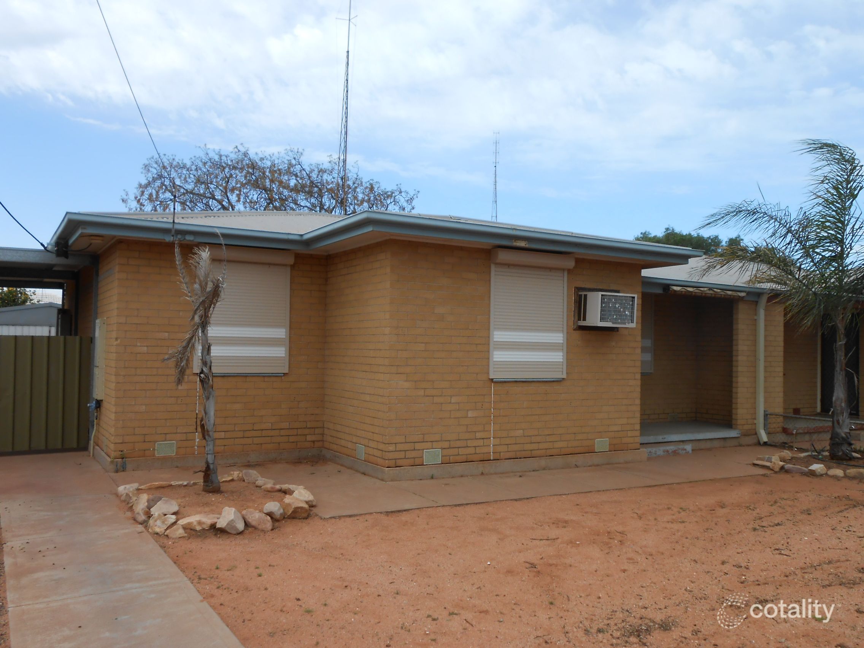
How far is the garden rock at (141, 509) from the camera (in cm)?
634.1
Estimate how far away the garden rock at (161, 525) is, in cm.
589.9
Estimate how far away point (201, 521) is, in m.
5.998
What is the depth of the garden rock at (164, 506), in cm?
654.4
